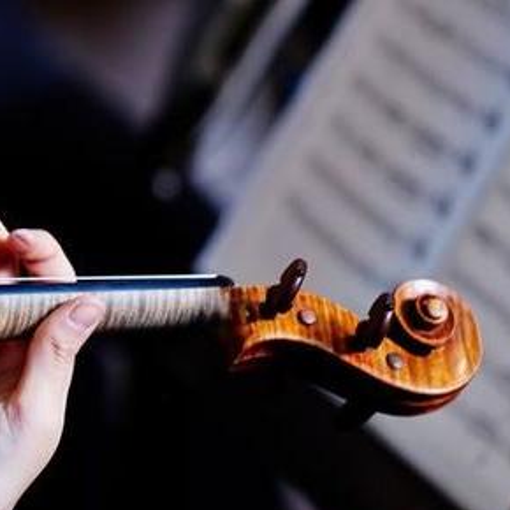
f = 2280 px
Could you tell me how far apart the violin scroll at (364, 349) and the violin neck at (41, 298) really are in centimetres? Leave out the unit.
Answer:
14
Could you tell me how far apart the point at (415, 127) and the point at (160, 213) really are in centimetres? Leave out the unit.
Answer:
25
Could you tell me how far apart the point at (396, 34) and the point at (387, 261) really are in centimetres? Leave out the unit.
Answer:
12
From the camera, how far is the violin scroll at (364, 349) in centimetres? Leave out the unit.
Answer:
94
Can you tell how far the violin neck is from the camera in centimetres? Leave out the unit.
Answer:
95
